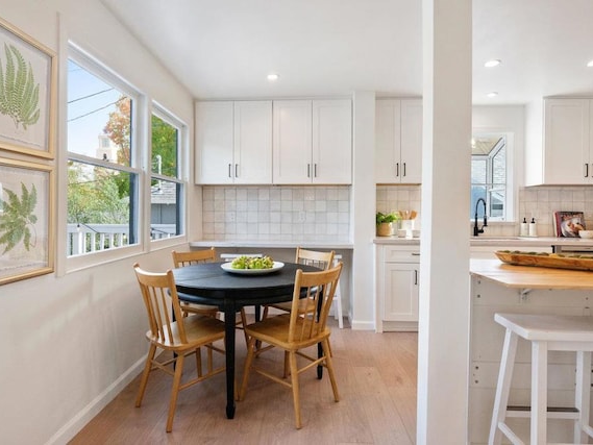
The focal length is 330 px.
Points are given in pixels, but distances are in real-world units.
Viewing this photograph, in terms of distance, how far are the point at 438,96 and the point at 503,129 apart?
3.01 m

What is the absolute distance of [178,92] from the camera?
3.32 meters

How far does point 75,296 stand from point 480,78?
3680 mm

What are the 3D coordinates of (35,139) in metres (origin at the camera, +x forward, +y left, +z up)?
(1.51, 1.21, 0.39)

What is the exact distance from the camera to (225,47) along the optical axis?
2.58 metres

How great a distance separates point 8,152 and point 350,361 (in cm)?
259

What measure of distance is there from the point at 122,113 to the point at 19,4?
1.04 m

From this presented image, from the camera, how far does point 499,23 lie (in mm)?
2238

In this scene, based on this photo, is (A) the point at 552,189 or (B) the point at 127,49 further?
(A) the point at 552,189

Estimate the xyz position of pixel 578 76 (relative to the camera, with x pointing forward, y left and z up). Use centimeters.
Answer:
(310, -259, 134)

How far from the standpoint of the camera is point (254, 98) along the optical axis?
12.3 feet

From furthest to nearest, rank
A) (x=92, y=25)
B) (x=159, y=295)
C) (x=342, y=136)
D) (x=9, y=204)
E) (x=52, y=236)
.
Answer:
(x=342, y=136) > (x=159, y=295) > (x=92, y=25) > (x=52, y=236) > (x=9, y=204)

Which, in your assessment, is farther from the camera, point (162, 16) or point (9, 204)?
point (162, 16)

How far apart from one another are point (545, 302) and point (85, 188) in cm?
264

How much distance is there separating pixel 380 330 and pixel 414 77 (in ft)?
8.24

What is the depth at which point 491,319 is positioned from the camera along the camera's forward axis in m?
1.68

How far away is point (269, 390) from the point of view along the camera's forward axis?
2276 mm

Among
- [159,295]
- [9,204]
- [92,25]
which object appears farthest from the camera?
[159,295]

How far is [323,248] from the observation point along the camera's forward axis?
145 inches

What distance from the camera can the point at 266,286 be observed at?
1.98 metres

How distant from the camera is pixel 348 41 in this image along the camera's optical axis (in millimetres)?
2495

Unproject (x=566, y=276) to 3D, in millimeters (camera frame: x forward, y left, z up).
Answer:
(1484, -1185, -238)

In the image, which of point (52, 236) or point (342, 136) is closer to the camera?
point (52, 236)
